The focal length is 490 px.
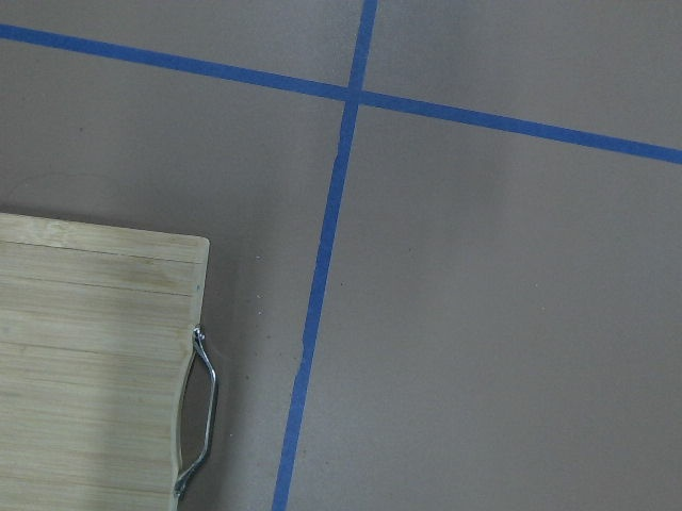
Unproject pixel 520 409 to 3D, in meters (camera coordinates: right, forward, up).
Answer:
(0.132, 0.362, -0.115)

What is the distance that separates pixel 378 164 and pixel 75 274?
0.224 m

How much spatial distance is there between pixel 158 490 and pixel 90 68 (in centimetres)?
30.0

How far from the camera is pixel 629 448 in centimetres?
36.5

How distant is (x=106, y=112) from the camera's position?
0.352m

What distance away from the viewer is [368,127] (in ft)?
1.178

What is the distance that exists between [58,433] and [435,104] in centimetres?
34.9

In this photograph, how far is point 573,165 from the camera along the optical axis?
364 millimetres

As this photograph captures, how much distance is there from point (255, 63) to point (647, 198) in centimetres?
30.7

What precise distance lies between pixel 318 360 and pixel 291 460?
0.245ft

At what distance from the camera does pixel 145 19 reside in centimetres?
35.4

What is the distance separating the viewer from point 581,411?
1.193 ft

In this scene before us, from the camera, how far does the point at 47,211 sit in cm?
35.0

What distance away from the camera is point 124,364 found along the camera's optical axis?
1.094 ft

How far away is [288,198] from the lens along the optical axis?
1.170 ft

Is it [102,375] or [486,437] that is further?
[486,437]

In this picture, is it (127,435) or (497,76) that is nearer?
(127,435)

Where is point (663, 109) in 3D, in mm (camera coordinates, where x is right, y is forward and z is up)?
(241, 367, 109)

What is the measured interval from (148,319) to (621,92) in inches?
14.95

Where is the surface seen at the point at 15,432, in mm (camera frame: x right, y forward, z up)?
(-220, 330, -121)

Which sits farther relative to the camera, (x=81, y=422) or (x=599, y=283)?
(x=599, y=283)
